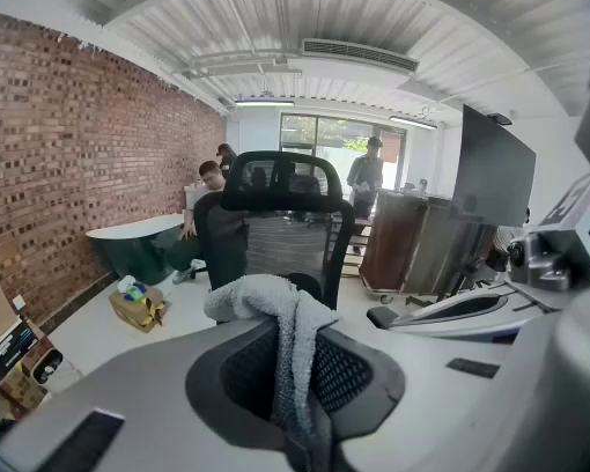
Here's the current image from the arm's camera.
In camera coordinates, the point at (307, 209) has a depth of 47.3 centimetres.
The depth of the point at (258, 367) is 8.6 centimetres.
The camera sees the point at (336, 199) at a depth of 47.5 centimetres.
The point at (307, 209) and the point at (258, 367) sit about 41.7 centimetres from each other.
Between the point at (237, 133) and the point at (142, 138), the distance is 246.9 centimetres.
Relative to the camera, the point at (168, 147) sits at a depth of 191.1 centimetres.
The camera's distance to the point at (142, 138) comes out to 143.0 centimetres.
